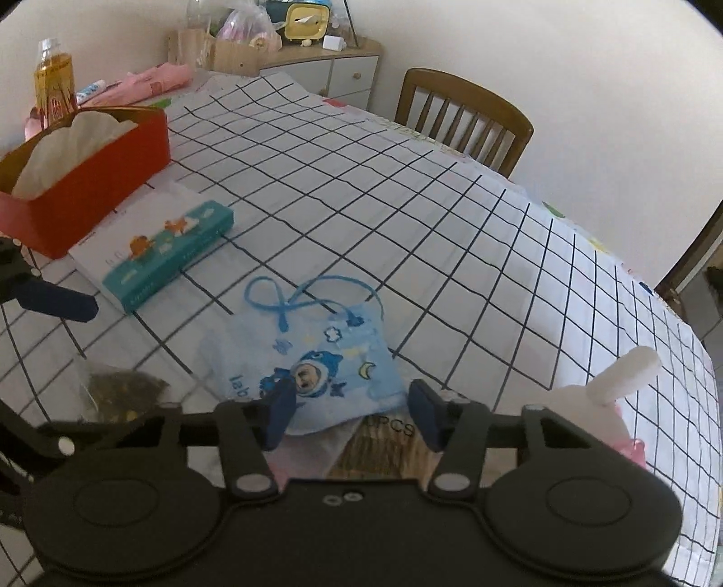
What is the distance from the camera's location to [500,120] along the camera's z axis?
2.602 ft

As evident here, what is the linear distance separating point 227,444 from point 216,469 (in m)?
0.10

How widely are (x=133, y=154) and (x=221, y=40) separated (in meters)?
0.53

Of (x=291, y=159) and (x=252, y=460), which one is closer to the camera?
(x=252, y=460)

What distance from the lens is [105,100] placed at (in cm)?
39.0

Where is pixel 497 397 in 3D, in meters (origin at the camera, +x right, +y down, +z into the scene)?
(0.097, 0.061, 0.211)

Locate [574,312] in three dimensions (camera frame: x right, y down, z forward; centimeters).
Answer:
(21.8, 0.4, 28.4)

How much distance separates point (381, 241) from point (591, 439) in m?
0.24

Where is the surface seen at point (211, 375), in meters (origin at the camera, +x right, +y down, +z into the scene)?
(-0.084, 0.039, 0.181)

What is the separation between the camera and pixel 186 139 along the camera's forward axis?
348 millimetres

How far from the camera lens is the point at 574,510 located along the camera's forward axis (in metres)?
0.04

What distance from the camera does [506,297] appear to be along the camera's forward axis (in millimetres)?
275

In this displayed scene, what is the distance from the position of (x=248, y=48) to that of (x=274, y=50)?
16.8cm

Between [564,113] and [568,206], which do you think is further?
[568,206]

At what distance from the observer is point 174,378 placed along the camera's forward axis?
0.573 feet

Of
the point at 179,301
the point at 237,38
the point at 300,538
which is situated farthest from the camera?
the point at 237,38

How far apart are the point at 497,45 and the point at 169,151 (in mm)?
1006

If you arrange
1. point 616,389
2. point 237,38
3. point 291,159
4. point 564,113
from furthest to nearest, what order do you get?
point 564,113 → point 237,38 → point 291,159 → point 616,389

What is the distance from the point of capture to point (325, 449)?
16.4cm

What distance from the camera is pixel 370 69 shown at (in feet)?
3.02

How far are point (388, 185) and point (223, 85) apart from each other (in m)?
0.41

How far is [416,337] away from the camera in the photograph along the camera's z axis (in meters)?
0.23
